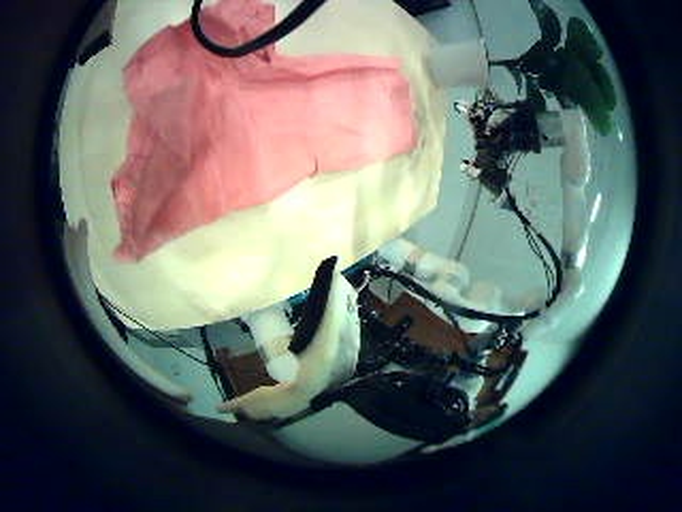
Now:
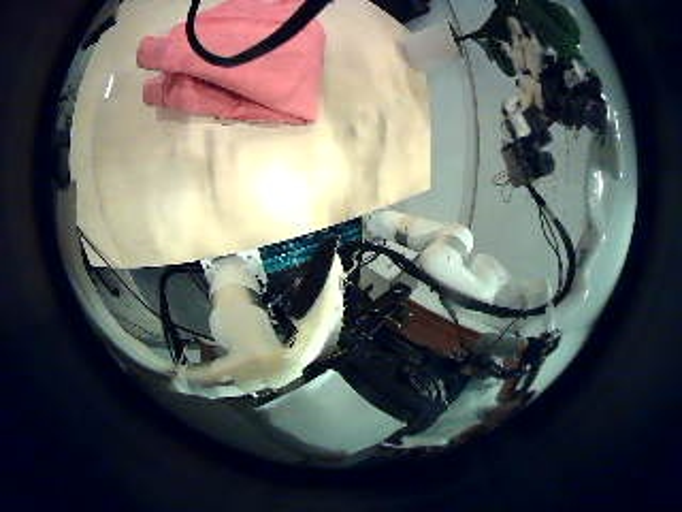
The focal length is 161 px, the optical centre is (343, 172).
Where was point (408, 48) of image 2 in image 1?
[433, 63]
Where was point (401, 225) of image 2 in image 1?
[411, 258]
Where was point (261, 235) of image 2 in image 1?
[291, 283]
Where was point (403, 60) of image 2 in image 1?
[428, 78]
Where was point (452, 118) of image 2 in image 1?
[463, 127]
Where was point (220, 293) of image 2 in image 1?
[268, 341]
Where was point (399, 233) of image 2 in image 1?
[408, 265]
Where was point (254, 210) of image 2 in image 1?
[284, 270]
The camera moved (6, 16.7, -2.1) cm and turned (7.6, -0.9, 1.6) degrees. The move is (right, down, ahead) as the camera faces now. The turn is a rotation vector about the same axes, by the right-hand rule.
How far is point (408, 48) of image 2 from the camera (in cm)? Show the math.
Same point in image 1: (433, 63)
Lens distortion: too large to triangulate
Depth ≈ 51.4 cm
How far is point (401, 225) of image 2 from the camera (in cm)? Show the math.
Same point in image 1: (411, 258)
Lens distortion: too large to triangulate
Depth ≈ 43.0 cm
